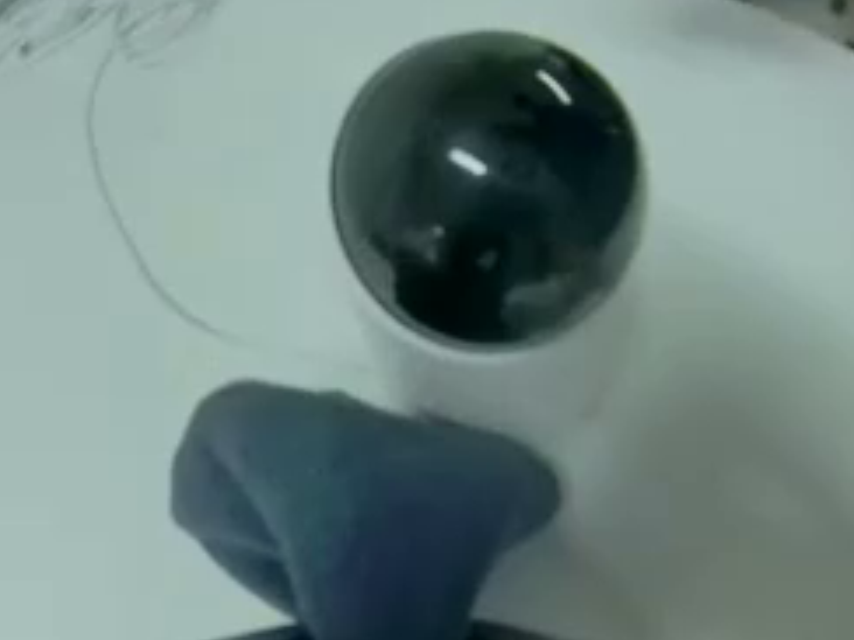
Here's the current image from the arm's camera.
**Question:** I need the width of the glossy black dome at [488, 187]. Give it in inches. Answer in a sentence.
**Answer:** The glossy black dome at [488, 187] has a width of 2.1 in.

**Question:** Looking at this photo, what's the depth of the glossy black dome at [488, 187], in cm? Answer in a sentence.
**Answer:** The glossy black dome at [488, 187] is at a depth of 8.2 cm.

